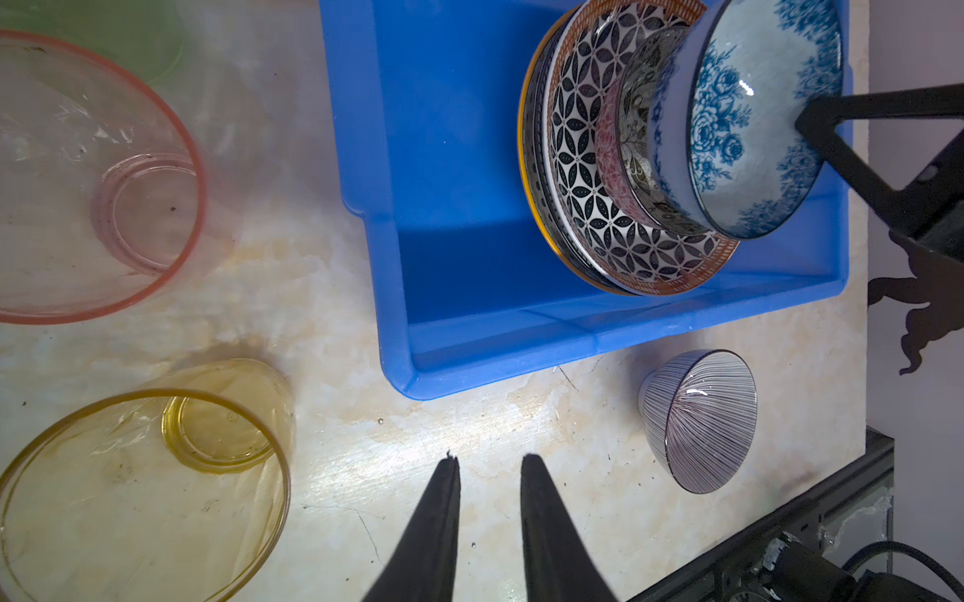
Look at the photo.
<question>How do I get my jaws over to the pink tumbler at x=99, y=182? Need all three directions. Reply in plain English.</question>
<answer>Travel 19.8 cm left, 5.5 cm up and 11.9 cm forward.</answer>
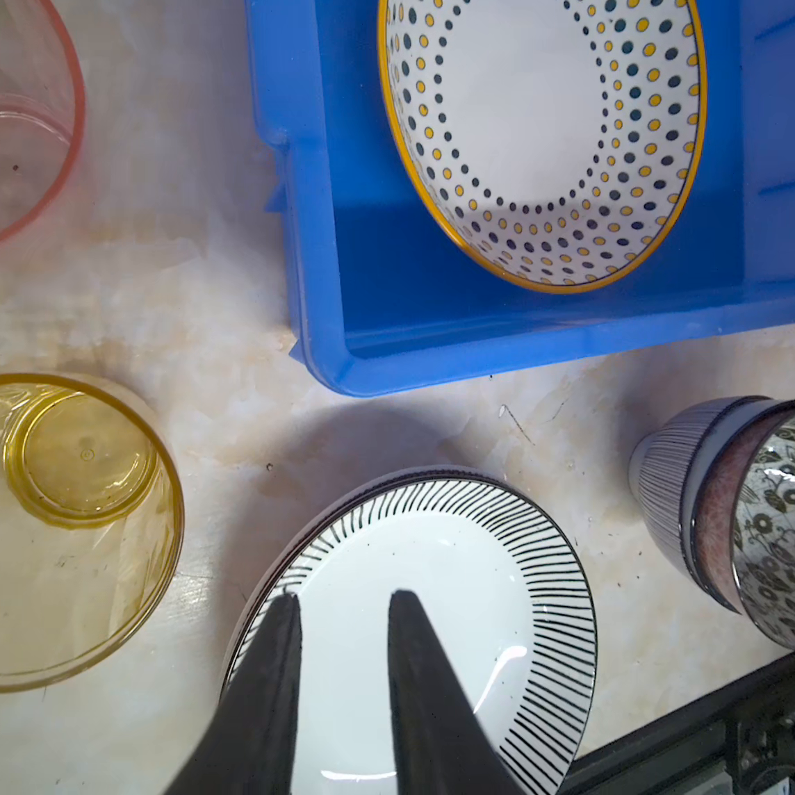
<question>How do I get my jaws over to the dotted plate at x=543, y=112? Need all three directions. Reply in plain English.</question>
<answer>Travel 11.8 cm right, 8.7 cm up and 23.1 cm forward.</answer>
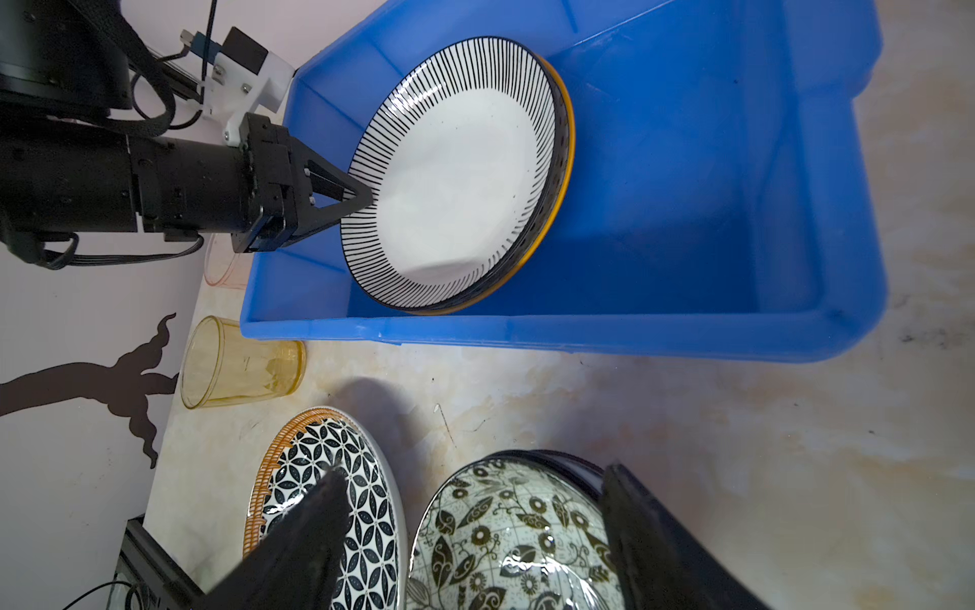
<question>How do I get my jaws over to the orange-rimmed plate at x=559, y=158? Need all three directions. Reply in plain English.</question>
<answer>Travel 5.5 cm right, 6.1 cm up and 15.6 cm forward.</answer>
